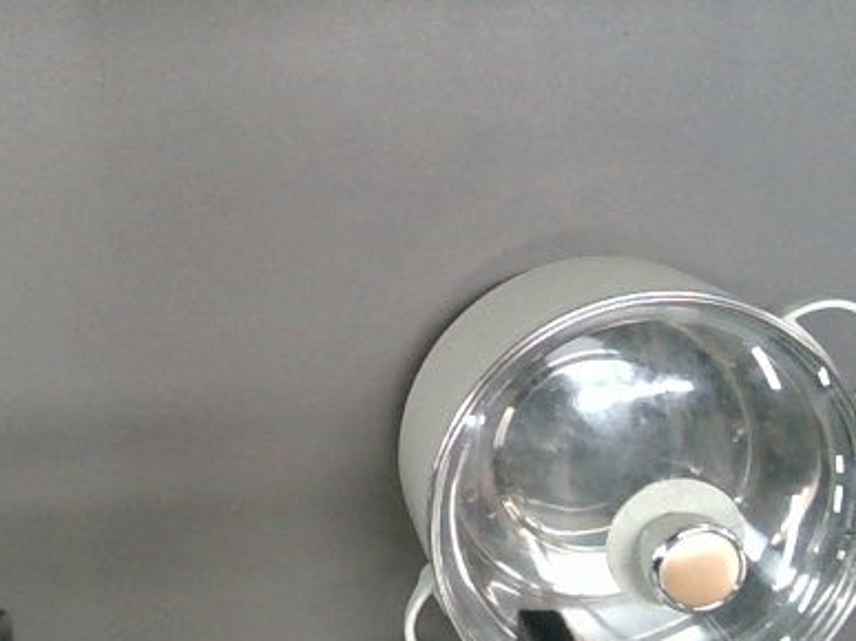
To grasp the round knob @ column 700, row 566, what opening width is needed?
It measures about 42 mm.

